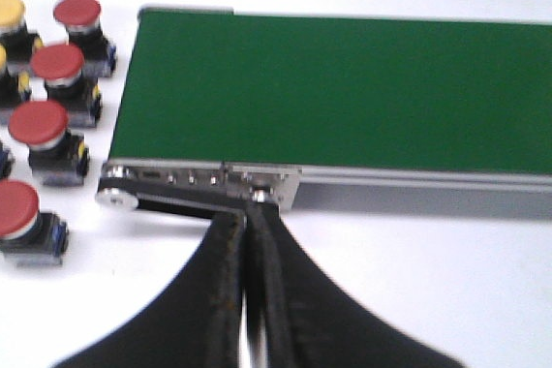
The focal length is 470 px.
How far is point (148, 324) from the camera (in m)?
0.067
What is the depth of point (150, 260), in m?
0.347
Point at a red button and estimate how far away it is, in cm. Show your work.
Location: (39, 121)
Edges: (8, 124), (67, 121)
Apparent span = sqrt((67 - 8)**2 + (124 - 121)**2) = 59 px
Physical span ~ 3.8 cm
Distance from the camera = focal length * physical span / apparent span = 470 * 3.8 / 59 = 30.3 cm
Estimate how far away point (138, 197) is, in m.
0.305
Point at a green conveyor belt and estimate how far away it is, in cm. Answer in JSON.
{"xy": [428, 96], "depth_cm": 34.8}
